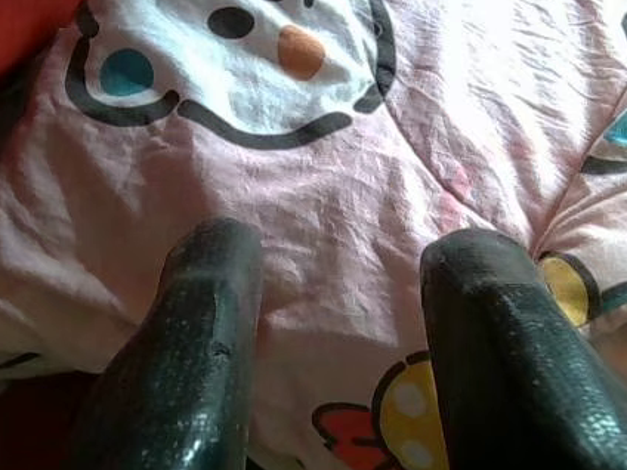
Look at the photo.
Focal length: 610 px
1. Let me check the distance from the spot at [368, 192] to the spot at [76, 68]. (in mm) Return JSON.
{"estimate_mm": 157}
2. What is the depth value of the spot at [272, 179], in mm? Return JSON.
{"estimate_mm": 272}
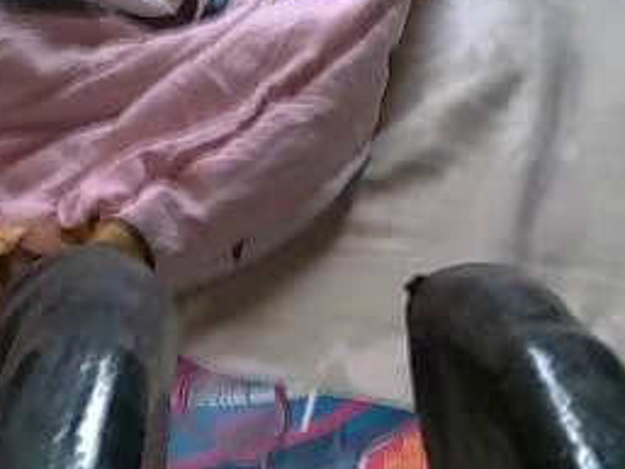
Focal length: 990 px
3. Let me check the distance from the spot at [516, 198] to the spot at [205, 244]. (in mm) Return JSON.
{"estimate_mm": 161}
4. What is the depth value of the spot at [205, 244], in mm? Return JSON.
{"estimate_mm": 425}
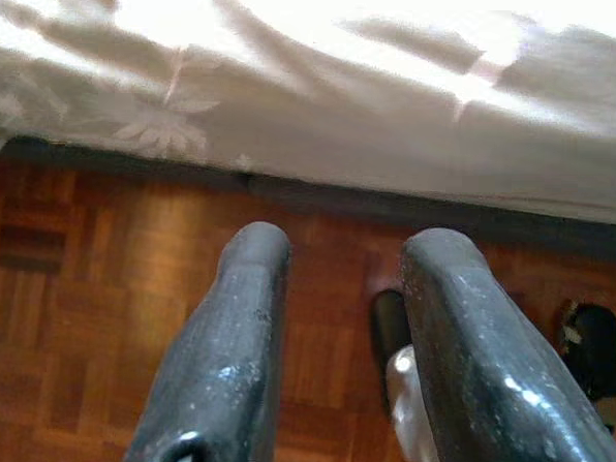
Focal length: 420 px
5. Let me check the distance from the spot at [143, 207] to the spot at [97, 30]. (in mm) Return JSON.
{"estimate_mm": 480}
6. What is the depth value of the spot at [430, 136], in mm? Return JSON.
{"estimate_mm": 267}
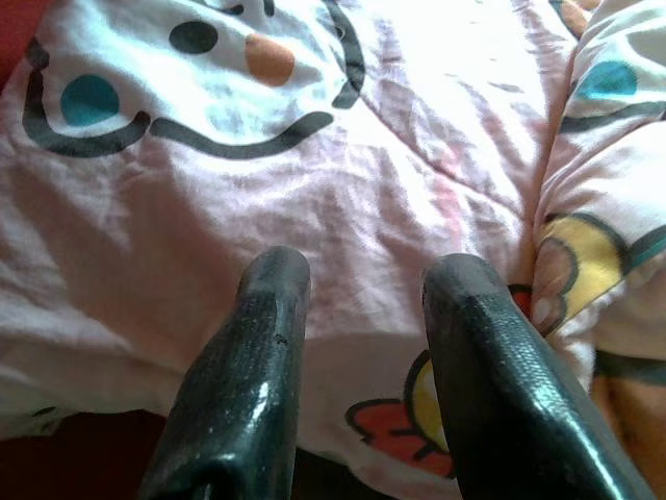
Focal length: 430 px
7. Let me check the distance from the spot at [624, 166] to the spot at [75, 242]. (in mm) Return JSON.
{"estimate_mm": 236}
8. What is the depth value of the spot at [624, 166], in mm? Return JSON.
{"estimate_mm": 171}
